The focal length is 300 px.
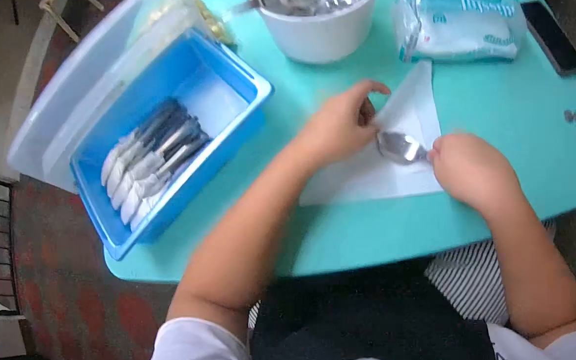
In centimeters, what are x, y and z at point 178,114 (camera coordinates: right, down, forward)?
(-17.6, -10.0, 45.1)

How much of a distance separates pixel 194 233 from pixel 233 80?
239 mm

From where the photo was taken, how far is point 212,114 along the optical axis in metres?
0.452

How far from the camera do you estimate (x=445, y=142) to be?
29.0cm

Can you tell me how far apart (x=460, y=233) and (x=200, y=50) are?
46.3cm

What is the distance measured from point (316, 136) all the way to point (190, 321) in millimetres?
237

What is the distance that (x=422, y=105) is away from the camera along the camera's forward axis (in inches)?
14.95

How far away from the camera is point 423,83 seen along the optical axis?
1.248 ft

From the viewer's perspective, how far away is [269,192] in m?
0.314

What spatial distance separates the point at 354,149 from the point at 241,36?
305 millimetres

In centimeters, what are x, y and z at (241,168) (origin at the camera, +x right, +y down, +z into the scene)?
(-7.0, -1.6, 44.7)

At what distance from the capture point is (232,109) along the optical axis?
0.450m

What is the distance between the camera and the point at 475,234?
0.335 m

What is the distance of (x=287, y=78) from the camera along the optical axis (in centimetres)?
44.8

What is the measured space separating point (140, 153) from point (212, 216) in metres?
0.151

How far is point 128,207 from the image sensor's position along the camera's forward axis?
379 mm

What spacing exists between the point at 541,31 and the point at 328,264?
0.539 metres

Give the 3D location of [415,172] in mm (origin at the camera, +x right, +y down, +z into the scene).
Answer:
(159, -7, 355)
